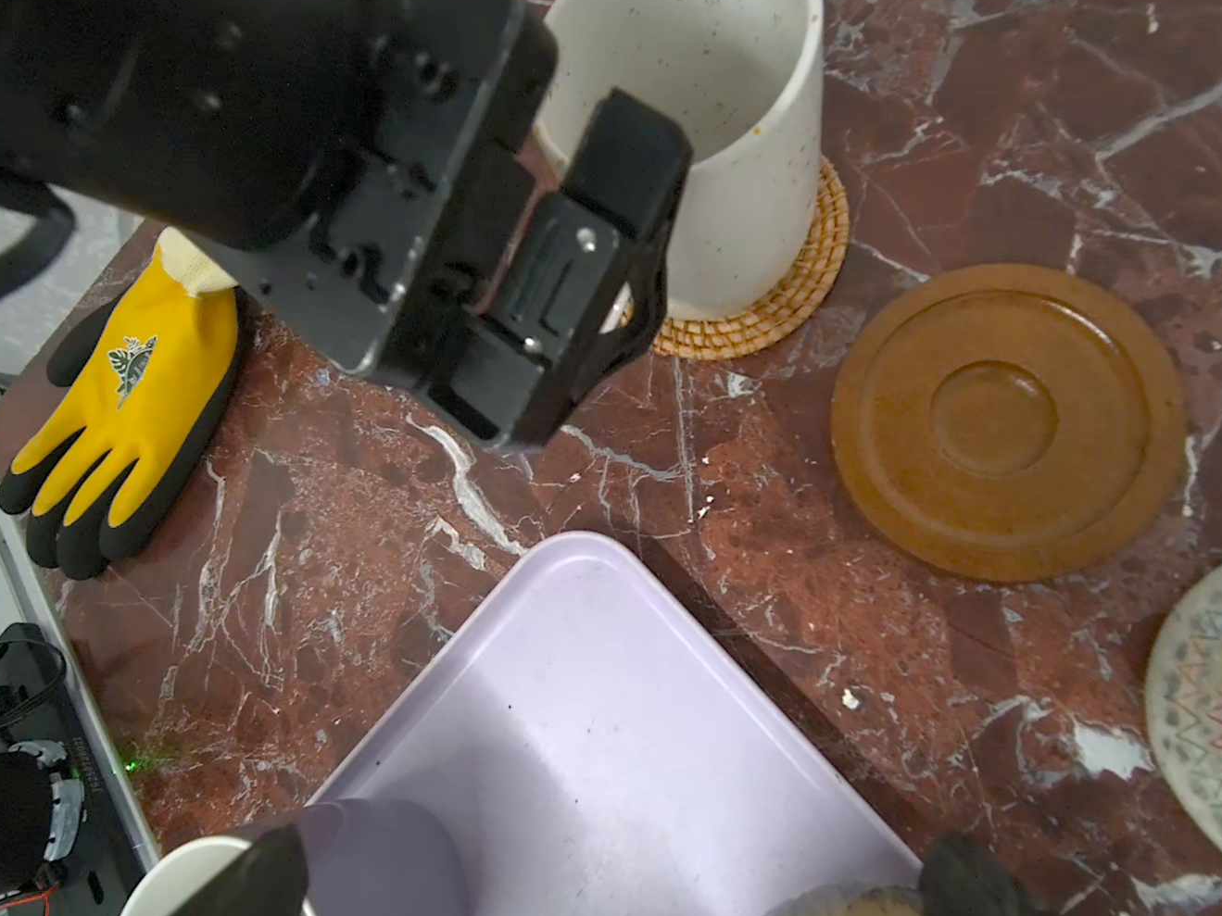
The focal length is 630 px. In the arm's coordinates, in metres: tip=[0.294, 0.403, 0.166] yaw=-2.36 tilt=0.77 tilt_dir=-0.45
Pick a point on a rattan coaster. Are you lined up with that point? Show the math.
Rattan coaster: pixel (729, 338)
Spot straight below the gripper: (735, 753)
Offset right in the picture: about 0.005 m
Offset up in the picture: about 0.154 m
Picture right, in the arm's axes = (cos(yaw), sin(yaw)) = (cos(-2.36), sin(-2.36)) = (-0.710, -0.704)
Picture up, in the arm's axes = (-sin(yaw), cos(yaw)) = (0.704, -0.710)
Move = offset right * picture right + offset up * picture up = 0.005 * (-0.710, -0.704) + 0.154 * (0.704, -0.710) = (0.105, -0.113) m
Goal = tip + move = (0.294, 0.403) + (0.105, -0.113) = (0.399, 0.290) m
Distance to move = sqrt(0.105^2 + (-0.113)^2) = 0.154 m
Lined up (within 0.02 m)? 0.154 >= 0.02, so no
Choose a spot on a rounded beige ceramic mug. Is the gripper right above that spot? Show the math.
Rounded beige ceramic mug: pixel (692, 25)
Spot straight below the gripper: (735, 753)
Offset right in the picture: about 0.005 m (as if seen from straight overhead; perspective puts the point's pixel left of the landing spot)
Offset up in the picture: about 0.235 m
Picture right, in the arm's axes = (cos(yaw), sin(yaw)) = (cos(-2.36), sin(-2.36)) = (-0.710, -0.704)
Picture up, in the arm's axes = (-sin(yaw), cos(yaw)) = (0.704, -0.710)
Move = offset right * picture right + offset up * picture up = 0.005 * (-0.710, -0.704) + 0.235 * (0.704, -0.710) = (0.162, -0.170) m
Goal = tip + move = (0.294, 0.403) + (0.162, -0.170) = (0.456, 0.233) m
Distance to move = sqrt(0.162^2 + (-0.170)^2) = 0.235 m
Lined up (within 0.02 m)? 0.235 >= 0.02, so no
